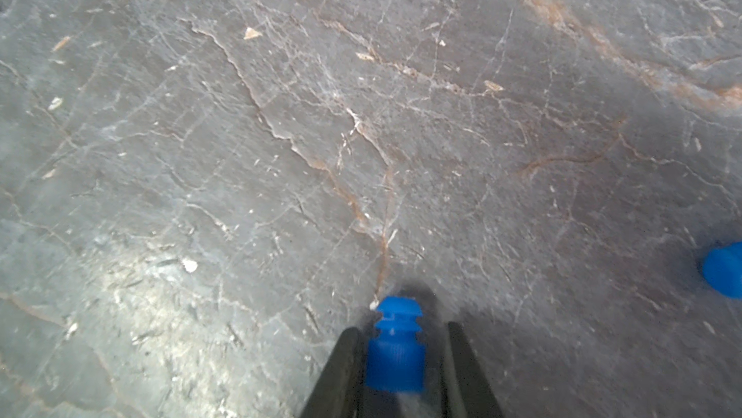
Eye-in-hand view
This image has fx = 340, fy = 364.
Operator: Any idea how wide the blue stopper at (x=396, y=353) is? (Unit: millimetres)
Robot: Around 15mm, I'd say.
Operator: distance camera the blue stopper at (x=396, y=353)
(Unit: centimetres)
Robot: The blue stopper at (x=396, y=353) sits about 9.1cm away.
